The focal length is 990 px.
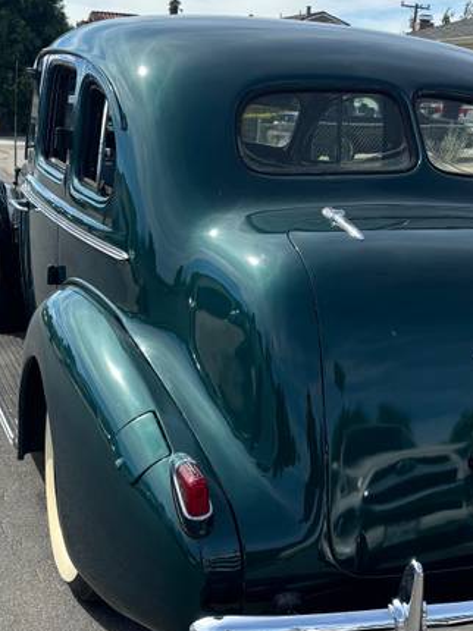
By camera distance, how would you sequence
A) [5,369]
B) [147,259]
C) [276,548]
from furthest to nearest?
[5,369]
[147,259]
[276,548]

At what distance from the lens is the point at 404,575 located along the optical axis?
2.38 meters

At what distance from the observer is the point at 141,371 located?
2865 mm

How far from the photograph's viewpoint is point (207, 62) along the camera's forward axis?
343cm

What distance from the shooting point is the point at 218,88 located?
132 inches

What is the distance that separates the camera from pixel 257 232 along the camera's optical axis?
2877 mm

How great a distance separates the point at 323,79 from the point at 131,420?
58.6 inches

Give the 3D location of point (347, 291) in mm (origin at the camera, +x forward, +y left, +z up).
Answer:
(2598, -292, 63)

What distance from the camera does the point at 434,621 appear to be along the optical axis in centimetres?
234

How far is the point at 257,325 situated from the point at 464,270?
1.96 ft

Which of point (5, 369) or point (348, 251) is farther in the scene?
point (5, 369)

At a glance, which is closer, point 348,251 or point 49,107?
point 348,251

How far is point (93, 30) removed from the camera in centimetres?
416

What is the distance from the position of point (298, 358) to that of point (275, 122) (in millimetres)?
1279

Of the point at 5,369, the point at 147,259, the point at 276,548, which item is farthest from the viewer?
the point at 5,369

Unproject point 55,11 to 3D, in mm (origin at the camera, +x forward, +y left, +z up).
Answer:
(30061, 5450, 9150)

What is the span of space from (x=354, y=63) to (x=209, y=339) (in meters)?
1.37

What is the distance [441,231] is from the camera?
2.91 m

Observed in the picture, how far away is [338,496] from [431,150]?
5.18ft

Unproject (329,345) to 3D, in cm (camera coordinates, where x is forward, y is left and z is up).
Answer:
(253, -24, -8)

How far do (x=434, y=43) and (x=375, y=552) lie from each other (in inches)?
95.4

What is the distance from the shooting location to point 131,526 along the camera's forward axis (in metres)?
2.59

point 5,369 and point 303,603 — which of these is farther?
point 5,369
